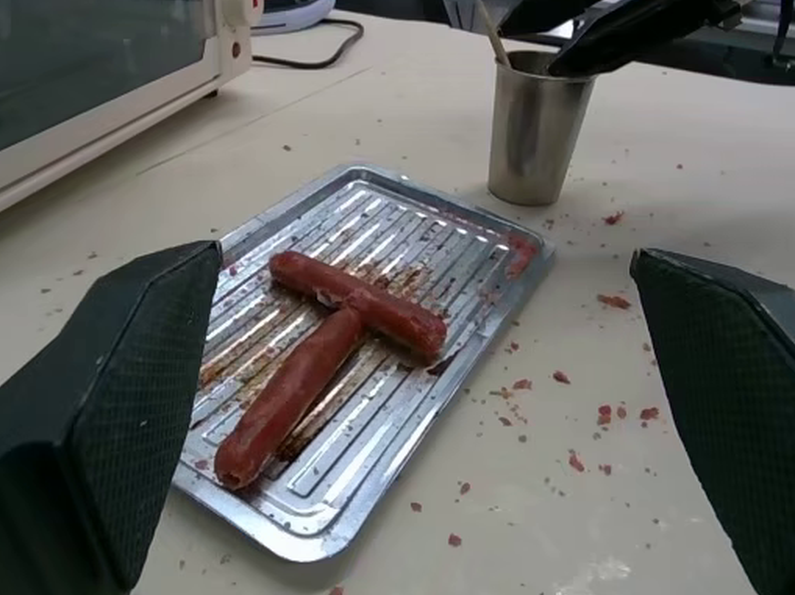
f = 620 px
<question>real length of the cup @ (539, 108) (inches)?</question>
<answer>3.7</answer>
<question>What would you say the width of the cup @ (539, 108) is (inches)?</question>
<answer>2.0</answer>
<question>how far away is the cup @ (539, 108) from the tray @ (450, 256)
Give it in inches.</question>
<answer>4.1</answer>
